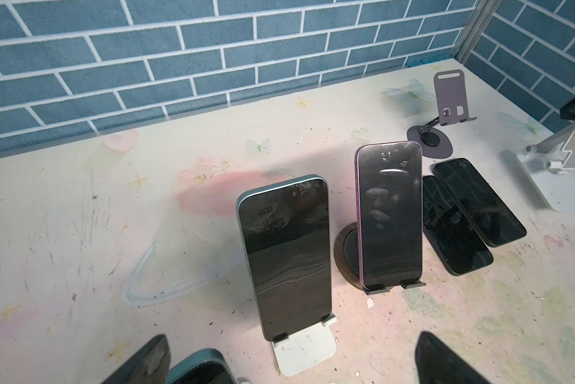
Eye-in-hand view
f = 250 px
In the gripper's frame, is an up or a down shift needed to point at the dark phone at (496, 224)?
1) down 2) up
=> 1
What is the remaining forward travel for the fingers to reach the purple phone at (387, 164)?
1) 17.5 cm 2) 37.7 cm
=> 1
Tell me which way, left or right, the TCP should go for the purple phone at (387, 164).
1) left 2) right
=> 2
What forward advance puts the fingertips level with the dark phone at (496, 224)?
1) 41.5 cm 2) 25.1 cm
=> 2
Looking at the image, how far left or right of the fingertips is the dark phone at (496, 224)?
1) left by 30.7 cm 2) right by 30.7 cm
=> 2
